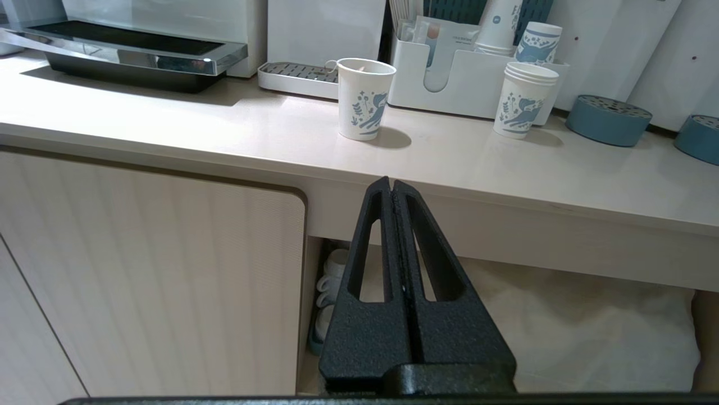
- For this image, determine the depth of the spot at pixel (117, 145). Round it.
- 41 cm.
- For this image, determine the depth of the spot at pixel (421, 136). Round it.
- 53 cm.
- For this image, determine the depth of the spot at pixel (417, 78). Round it.
- 58 cm.
- For this image, determine the depth of the spot at pixel (550, 201). Round it.
- 42 cm.
- For this image, determine the depth of the spot at pixel (570, 33). Round it.
- 65 cm.
- For this image, determine the depth of the spot at pixel (481, 69). Round it.
- 58 cm.
- Could you estimate how far the spot at pixel (525, 158) is from the camera? Round it.
- 51 cm.
- how far is it the spot at pixel (417, 78) to the spot at pixel (570, 33)
Round it.
- 31 cm.
